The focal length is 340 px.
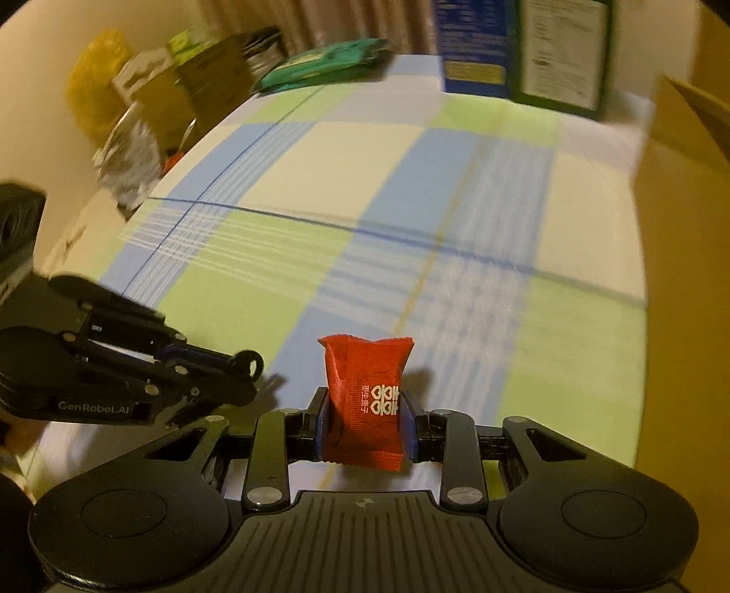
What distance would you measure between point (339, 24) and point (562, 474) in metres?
1.663

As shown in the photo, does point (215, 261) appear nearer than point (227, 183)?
Yes

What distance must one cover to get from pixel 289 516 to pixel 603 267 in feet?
0.800

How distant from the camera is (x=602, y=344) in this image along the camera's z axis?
0.566 ft

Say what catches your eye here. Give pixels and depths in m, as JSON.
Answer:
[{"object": "red candy packet", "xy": [367, 401], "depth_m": 0.137}]

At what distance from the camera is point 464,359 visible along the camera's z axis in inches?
7.41

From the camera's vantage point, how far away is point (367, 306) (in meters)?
0.219

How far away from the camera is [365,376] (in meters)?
0.141

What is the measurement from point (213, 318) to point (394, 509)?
221 millimetres

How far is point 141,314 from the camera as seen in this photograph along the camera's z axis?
0.164 metres

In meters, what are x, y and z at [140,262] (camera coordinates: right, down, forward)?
(-0.232, -0.056, 0.298)

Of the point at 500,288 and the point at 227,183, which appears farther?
the point at 227,183

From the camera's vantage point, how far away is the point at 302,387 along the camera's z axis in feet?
0.647

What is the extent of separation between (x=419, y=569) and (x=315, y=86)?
1.830 feet

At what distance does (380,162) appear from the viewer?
29.6cm

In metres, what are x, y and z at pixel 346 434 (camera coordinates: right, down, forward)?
(-0.007, 0.048, 0.134)

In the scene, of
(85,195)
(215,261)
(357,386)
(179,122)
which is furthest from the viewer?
(85,195)

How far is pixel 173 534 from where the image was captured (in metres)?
0.041
